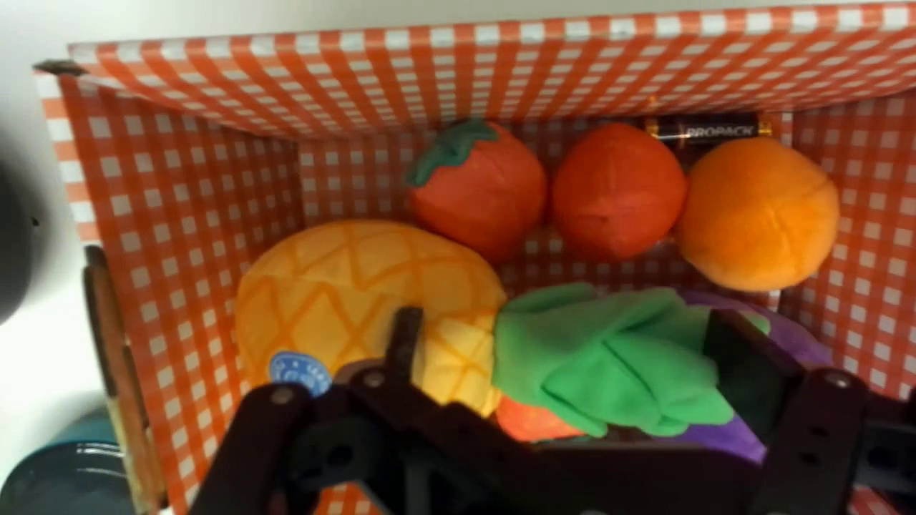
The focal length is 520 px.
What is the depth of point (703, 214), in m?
0.195
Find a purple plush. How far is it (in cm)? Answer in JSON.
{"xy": [730, 437], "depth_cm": 18.3}
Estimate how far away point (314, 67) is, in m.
0.133
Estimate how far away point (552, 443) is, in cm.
21.7
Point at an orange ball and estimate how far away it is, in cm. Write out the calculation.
Position in the image: (621, 181)
Edges: (577, 254), (654, 138)
Apparent size = √((654 - 577)² + (254 - 138)²) = 139 px
Physical size ≈ 5.0 cm
Depth = focal length × physical size / apparent size = 520 × 5.0 / 139 = 18.7 cm
